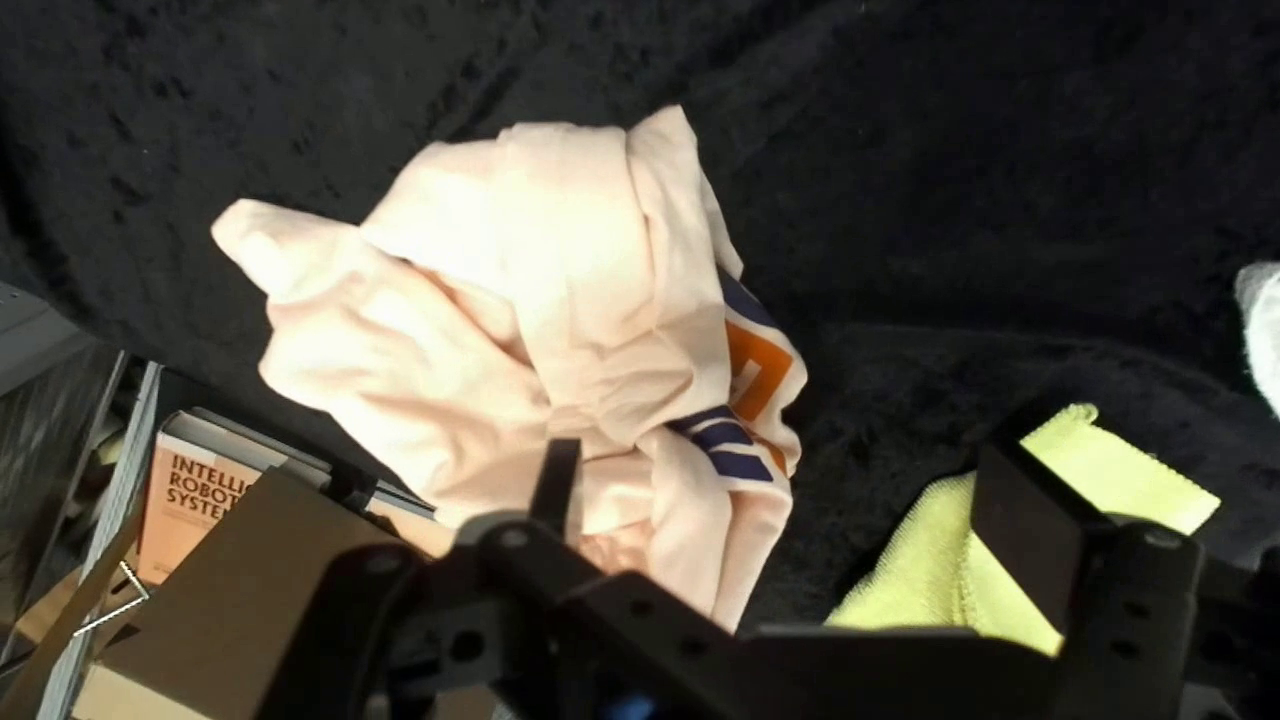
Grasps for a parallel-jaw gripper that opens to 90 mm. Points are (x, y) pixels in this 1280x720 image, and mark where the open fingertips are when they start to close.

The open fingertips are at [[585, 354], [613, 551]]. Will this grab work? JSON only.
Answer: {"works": true}

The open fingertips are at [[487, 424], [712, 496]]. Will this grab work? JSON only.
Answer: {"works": false, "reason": "finger_hits_object"}

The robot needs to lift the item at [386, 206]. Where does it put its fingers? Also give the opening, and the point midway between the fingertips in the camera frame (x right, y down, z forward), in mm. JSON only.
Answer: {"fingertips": [[564, 469], [821, 458]], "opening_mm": 85, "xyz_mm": [15, 33, 242]}

